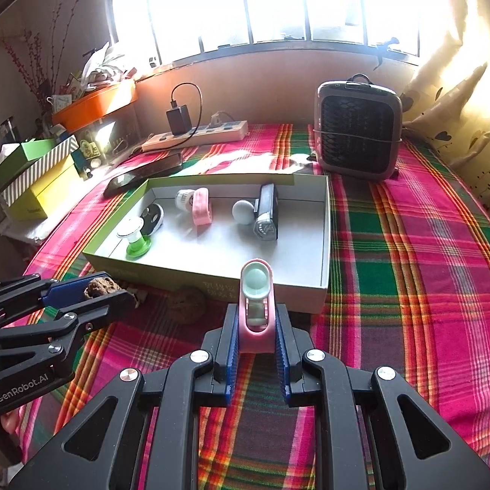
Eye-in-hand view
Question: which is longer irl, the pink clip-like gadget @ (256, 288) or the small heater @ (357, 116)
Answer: small heater

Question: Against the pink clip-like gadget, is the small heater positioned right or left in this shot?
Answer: right

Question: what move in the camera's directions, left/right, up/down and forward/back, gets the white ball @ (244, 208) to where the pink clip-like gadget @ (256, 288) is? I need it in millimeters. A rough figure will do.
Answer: 11 to the right / 64 down / 117 back

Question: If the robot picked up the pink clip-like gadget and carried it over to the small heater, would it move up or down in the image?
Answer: up

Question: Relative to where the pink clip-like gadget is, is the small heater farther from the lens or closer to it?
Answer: farther

